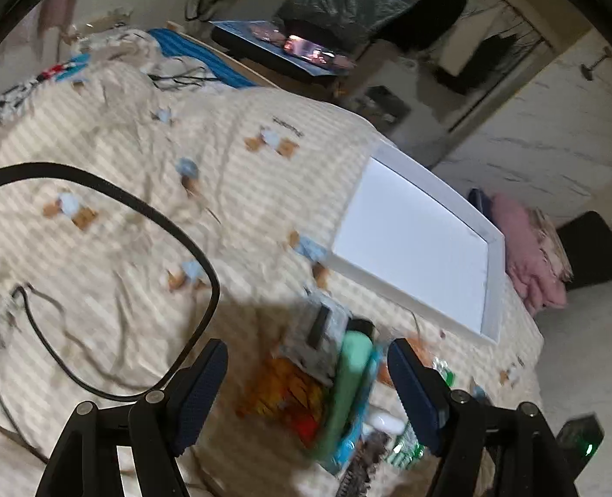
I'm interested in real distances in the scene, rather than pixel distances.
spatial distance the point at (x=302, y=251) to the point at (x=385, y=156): 18.4 cm
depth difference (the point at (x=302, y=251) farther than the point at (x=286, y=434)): 10.8 cm
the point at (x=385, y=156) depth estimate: 34.8 cm
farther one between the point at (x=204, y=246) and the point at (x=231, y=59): The point at (x=231, y=59)
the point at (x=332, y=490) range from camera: 16.2 cm
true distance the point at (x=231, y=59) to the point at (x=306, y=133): 48.8 cm
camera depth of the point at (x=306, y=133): 35.6 cm
